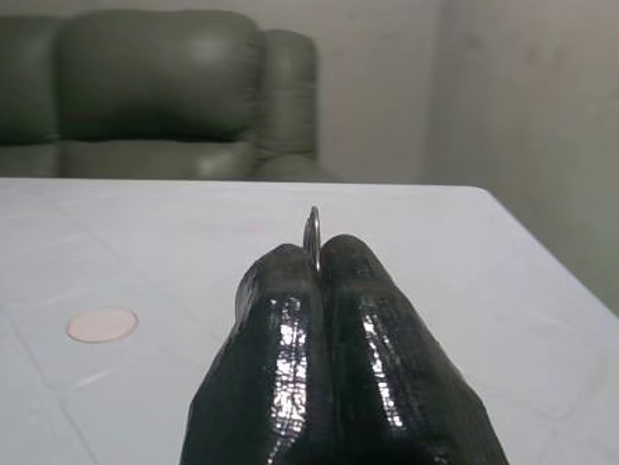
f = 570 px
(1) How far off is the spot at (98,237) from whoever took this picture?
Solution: 0.562 metres
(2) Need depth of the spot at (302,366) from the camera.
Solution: 0.064 metres
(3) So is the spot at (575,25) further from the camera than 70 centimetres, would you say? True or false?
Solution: true
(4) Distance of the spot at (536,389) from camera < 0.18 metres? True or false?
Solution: false
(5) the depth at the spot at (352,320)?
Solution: 0.071 metres
